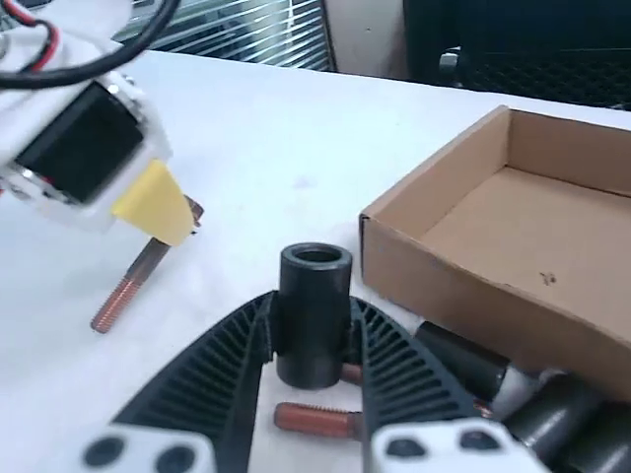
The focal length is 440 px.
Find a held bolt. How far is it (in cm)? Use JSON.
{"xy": [129, 286], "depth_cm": 22.6}
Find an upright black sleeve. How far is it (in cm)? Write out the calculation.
Location: (315, 271)
Edges: (279, 314), (350, 318)
Apparent span = √((350 − 279)² + (318 − 314)²) = 71 px
Real span ≈ 2.0 cm
Depth = focal length × real span ÷ apparent span = 440 × 2.0 ÷ 71 = 12.4 cm
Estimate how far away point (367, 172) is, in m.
0.319
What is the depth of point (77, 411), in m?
0.190
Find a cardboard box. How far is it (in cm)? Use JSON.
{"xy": [464, 286], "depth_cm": 17.7}
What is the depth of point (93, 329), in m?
0.225
